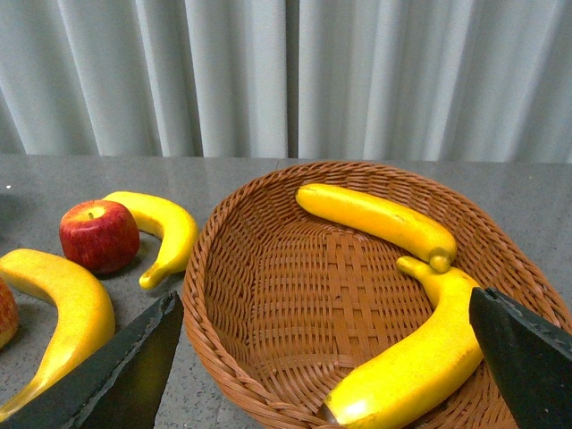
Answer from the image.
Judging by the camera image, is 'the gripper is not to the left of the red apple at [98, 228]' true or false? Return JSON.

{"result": "true"}

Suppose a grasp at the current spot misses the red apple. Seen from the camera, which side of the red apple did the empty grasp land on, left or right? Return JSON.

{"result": "right"}

